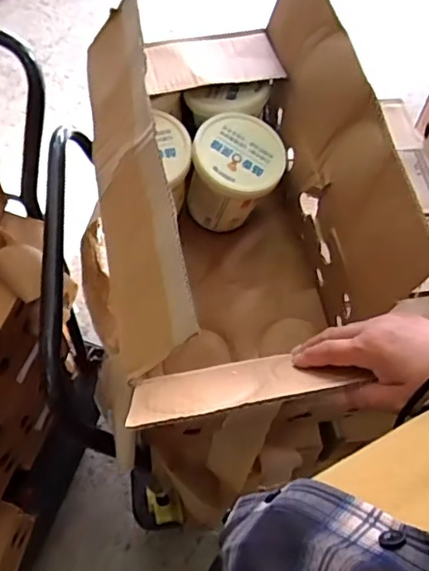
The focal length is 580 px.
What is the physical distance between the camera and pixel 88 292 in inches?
31.44

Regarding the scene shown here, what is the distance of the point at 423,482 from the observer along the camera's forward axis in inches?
11.85

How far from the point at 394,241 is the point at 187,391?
24.0cm

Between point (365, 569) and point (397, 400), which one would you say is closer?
point (365, 569)

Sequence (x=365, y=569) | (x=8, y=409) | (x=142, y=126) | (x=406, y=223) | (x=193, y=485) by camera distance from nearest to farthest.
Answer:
(x=365, y=569)
(x=406, y=223)
(x=142, y=126)
(x=193, y=485)
(x=8, y=409)

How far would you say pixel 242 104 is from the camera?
29.73 inches

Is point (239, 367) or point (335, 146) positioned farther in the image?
point (335, 146)

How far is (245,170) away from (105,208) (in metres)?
0.179

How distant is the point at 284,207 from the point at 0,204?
1.399 ft

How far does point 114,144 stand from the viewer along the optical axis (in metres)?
0.664

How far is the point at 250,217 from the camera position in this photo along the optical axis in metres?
0.792

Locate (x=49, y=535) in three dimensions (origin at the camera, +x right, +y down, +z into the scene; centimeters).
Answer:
(-39.3, 59.6, 135.8)

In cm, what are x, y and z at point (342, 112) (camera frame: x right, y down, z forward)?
(14.4, -19.5, 65.5)

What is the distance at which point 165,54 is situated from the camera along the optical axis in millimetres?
779

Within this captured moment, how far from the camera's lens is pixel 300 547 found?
27.7 cm

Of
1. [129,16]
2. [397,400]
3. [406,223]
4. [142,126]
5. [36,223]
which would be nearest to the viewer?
[397,400]

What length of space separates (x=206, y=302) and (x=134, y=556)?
80.7 cm

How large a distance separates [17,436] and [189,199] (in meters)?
0.572

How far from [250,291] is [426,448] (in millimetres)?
456

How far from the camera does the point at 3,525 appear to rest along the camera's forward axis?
1.066 m

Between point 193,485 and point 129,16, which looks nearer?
point 129,16

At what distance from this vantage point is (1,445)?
39.58 inches

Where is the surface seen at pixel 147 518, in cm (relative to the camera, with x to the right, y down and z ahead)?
(-13.5, 46.6, 114.2)
